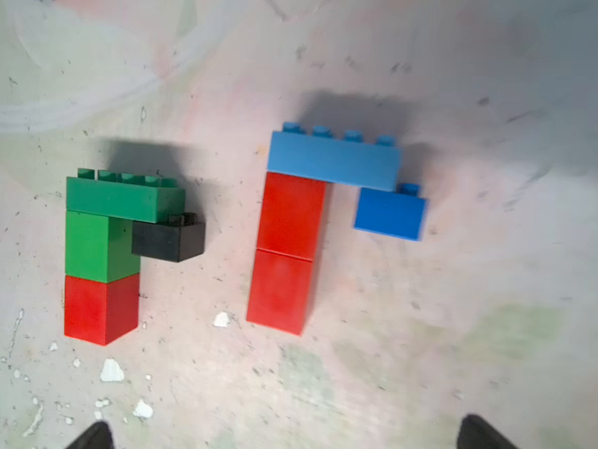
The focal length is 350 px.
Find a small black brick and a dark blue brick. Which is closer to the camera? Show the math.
Small black brick: pixel (164, 242), depth ≈ 20.8 cm
Dark blue brick: pixel (389, 215), depth ≈ 17.0 cm
Depths: 17.0 < 20.8
Answer: dark blue brick
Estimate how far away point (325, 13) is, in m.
0.20
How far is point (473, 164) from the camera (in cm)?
18.8
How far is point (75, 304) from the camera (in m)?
0.23
